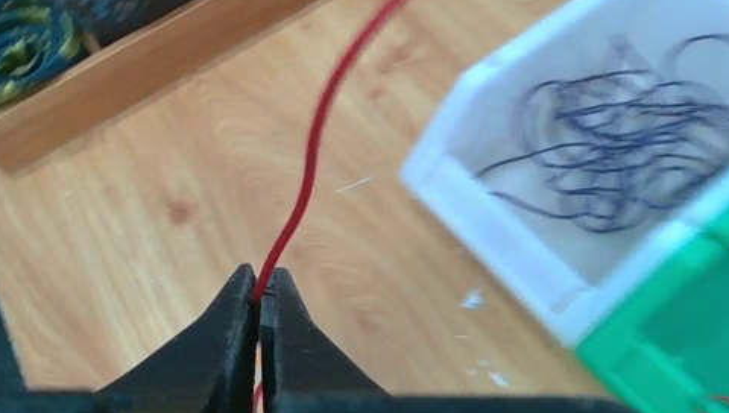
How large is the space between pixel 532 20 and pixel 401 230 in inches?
6.90

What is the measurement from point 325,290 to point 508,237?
9.9cm

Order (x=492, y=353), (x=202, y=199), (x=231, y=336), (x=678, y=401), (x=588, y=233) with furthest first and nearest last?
(x=202, y=199) → (x=588, y=233) → (x=492, y=353) → (x=678, y=401) → (x=231, y=336)

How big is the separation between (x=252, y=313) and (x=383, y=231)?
25.8 centimetres

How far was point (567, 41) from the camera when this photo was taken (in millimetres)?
342

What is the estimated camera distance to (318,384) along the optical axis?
0.268 ft

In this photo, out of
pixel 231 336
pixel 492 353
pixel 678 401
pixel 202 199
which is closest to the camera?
pixel 231 336

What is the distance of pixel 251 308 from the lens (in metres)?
0.11

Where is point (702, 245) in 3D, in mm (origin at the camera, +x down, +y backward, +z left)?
(15, -272, -132)

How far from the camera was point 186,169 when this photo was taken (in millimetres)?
393

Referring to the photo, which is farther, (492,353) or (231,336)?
(492,353)

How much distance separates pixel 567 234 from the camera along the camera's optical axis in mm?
359

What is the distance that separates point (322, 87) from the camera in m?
0.42

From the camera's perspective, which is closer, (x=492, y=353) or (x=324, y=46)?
(x=492, y=353)

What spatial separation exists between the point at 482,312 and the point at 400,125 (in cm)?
12.5

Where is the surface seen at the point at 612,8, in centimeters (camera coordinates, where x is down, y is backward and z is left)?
(-10.2, -34.8, -12.6)

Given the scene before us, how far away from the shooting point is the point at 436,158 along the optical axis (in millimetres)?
336

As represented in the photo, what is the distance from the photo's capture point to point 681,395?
279 mm

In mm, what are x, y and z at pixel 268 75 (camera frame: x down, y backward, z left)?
(-87, -425, 64)

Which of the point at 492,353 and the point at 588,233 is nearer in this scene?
the point at 492,353

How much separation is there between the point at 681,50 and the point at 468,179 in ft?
0.47

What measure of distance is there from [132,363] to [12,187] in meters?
0.15

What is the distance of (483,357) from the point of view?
33.3 cm
